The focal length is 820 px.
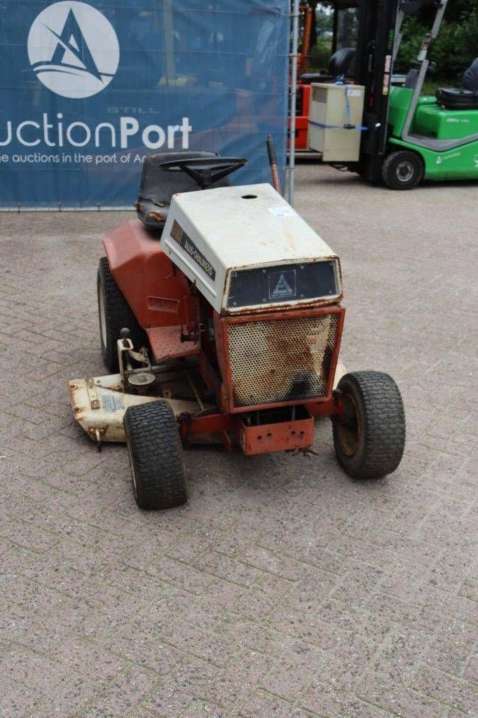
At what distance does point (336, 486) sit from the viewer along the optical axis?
405 cm

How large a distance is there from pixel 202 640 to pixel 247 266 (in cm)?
151

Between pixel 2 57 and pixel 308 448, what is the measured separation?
6.71 m

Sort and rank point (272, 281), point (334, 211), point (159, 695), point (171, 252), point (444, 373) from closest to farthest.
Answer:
point (159, 695)
point (272, 281)
point (171, 252)
point (444, 373)
point (334, 211)

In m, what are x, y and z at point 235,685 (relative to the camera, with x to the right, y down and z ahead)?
(-0.01, 1.12, 2.82)

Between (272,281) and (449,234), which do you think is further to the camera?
(449,234)

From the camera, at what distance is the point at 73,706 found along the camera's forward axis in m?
2.72

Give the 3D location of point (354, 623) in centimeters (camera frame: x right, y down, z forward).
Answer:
(44, 101, 313)

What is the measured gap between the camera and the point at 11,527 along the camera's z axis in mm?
3674

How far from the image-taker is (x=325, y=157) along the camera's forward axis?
1104 cm

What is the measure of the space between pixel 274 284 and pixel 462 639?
161 cm

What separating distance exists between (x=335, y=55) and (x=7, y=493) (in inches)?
396

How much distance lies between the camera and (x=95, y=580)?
3.34m

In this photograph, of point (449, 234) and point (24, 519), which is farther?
point (449, 234)

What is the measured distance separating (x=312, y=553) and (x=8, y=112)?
7094 millimetres

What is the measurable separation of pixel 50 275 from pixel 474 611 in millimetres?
5090

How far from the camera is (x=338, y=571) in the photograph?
3.43m

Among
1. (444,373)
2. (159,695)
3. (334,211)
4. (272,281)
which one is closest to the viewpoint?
(159,695)

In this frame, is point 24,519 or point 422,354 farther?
point 422,354

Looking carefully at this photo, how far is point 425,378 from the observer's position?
5332 mm

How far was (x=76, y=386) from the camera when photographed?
4598mm

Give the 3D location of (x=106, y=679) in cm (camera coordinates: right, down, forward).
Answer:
(-45, 110, 283)

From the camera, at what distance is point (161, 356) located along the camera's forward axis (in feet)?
14.3
